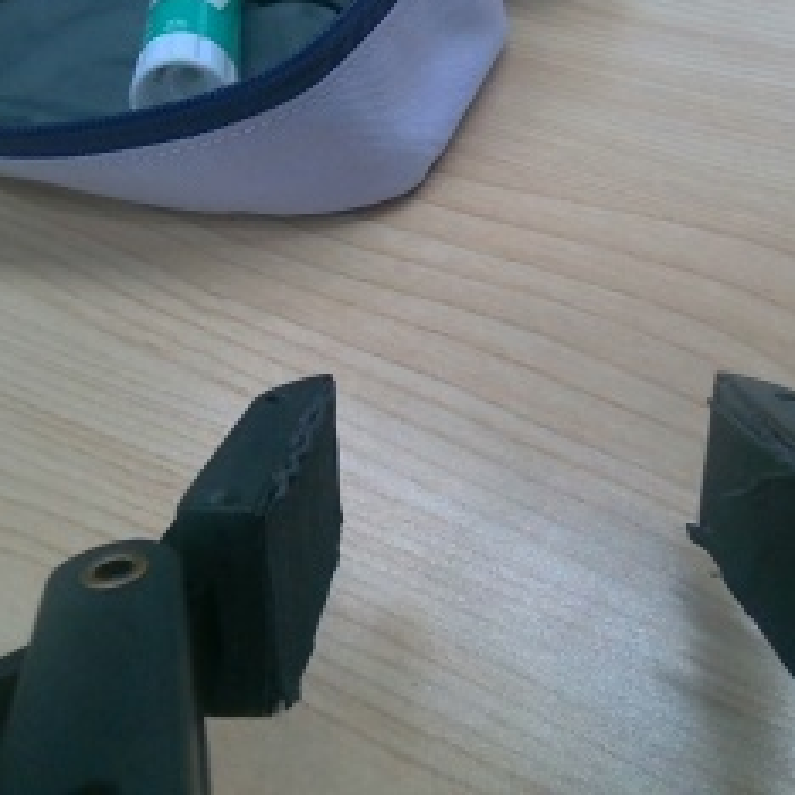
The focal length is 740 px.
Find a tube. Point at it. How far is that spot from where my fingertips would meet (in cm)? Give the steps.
Where the fingertips would meet: pixel (519, 429), depth ≈ 11.2 cm
Tube: pixel (188, 32), depth ≈ 18.3 cm
Ahead = object depth − fingertip depth = 18.3 − 11.2 = 7.1 cm
Right of the fingertips ≈ -7.7 cm
Down from the fingertips ≈ -9.5 cm
Straight-line distance = √(ahead² + right² + down²) = √(7.1² + (-7.7)² + (-9.5)²) = 14.1 cm
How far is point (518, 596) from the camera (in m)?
0.12
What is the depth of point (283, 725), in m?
0.11
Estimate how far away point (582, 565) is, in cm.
11.8
